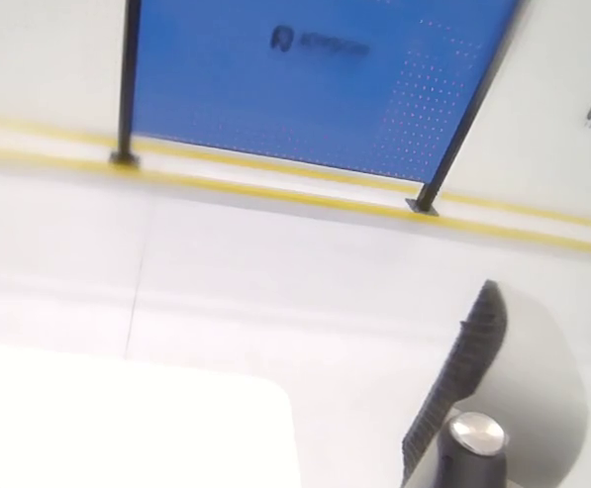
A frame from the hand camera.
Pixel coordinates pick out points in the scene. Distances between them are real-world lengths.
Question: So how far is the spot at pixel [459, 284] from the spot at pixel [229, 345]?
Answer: About 99.0 cm

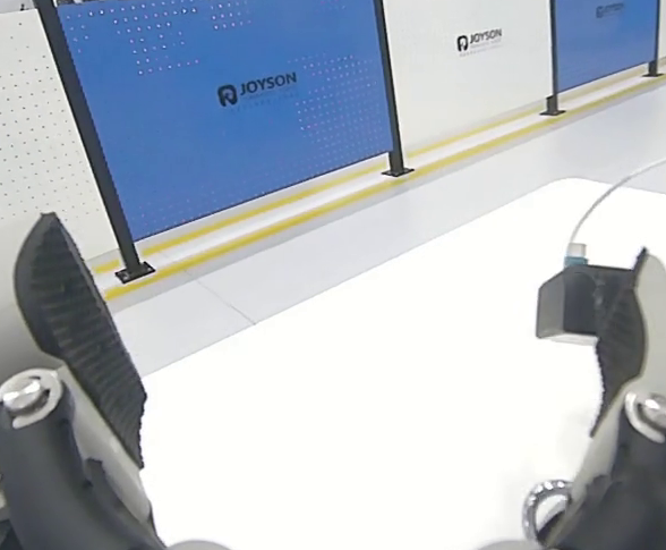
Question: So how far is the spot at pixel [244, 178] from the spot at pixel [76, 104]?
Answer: About 72.0 cm

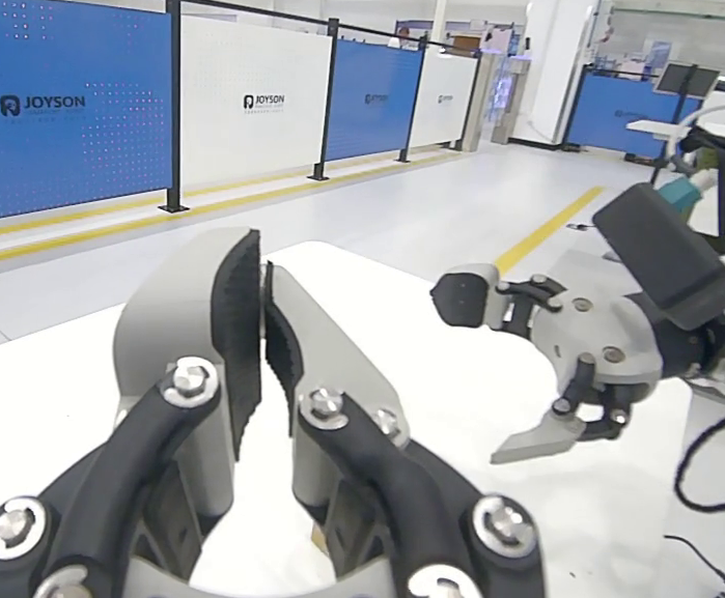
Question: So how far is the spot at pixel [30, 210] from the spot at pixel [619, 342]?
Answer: About 236.9 cm

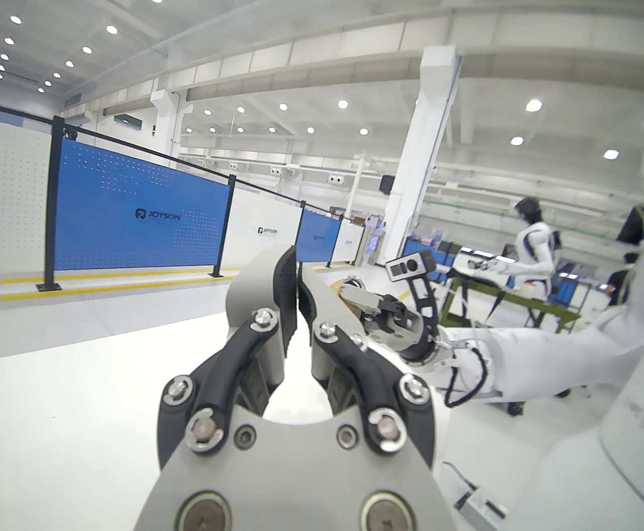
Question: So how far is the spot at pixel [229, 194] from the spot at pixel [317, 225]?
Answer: About 189.3 cm

